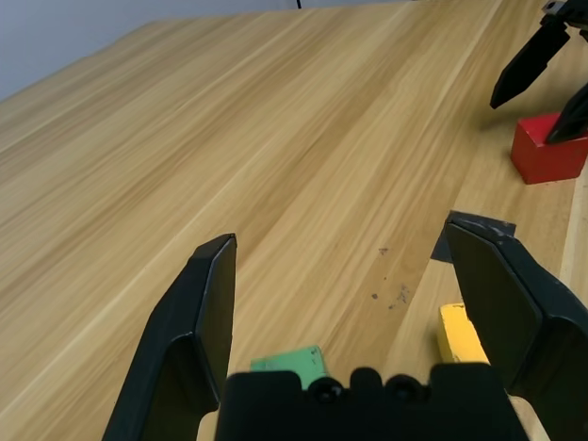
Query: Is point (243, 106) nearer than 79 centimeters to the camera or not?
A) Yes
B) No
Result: A)
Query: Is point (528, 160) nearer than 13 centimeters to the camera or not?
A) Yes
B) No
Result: B)
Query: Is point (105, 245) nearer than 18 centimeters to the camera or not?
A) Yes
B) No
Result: B)
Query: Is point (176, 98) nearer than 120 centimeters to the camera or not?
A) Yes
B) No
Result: A)
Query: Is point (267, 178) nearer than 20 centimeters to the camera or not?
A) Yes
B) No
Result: B)
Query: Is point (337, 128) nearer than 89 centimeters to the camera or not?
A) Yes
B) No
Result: A)
